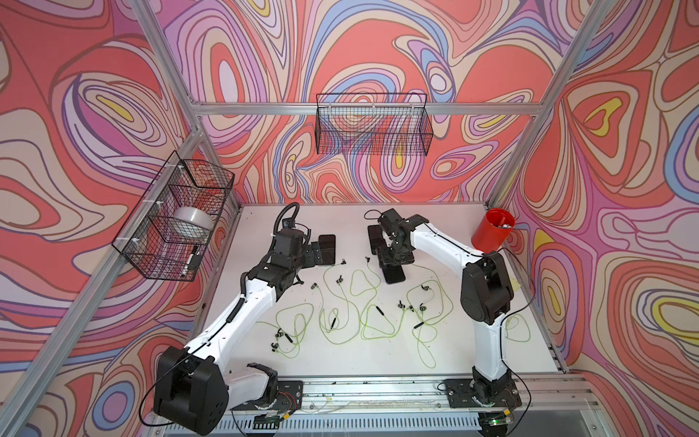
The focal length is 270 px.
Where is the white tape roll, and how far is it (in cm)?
(190, 220), 74.3 cm
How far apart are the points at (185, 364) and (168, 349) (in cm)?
4.2
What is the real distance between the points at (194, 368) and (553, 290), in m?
1.036
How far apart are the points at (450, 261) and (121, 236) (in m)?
0.772
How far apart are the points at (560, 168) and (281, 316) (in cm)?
102.6
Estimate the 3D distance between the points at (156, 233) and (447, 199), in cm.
113.0
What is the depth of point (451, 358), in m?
0.822
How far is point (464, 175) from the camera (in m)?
1.154
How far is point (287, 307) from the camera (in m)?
0.920
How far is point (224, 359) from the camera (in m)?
0.430
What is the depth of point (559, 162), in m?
0.855
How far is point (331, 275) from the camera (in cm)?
99.9
